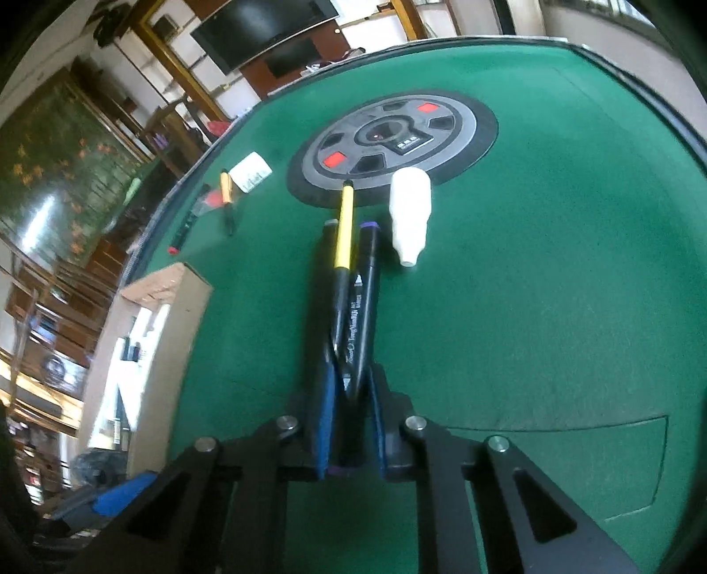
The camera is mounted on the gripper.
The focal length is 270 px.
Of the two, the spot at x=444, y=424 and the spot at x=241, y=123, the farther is the spot at x=241, y=123.
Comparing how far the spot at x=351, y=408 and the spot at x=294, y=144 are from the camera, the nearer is the spot at x=351, y=408.
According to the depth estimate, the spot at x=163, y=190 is 139.9 cm from the camera.
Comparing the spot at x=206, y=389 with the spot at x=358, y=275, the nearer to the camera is the spot at x=358, y=275.
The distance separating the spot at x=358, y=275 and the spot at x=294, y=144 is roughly 26.8 cm.
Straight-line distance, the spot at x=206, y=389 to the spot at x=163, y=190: 185.4 cm.
